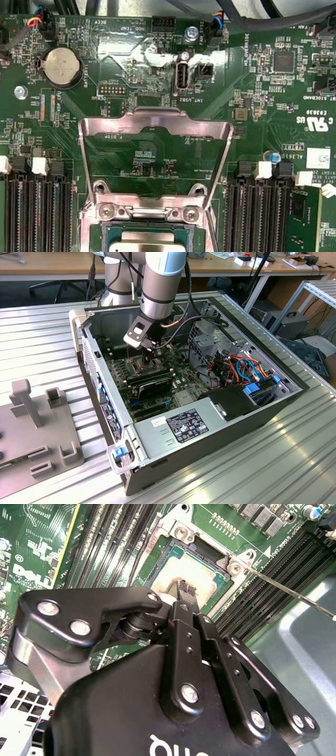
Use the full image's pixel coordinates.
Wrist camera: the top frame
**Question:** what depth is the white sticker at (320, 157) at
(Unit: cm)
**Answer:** About 16.9 centimeters.

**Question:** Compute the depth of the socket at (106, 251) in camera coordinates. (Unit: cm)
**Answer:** About 16.7 centimeters.

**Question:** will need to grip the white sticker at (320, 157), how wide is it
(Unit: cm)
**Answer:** About 1.3 centimeters.

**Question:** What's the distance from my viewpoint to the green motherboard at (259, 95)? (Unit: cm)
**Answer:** About 16.8 centimeters.

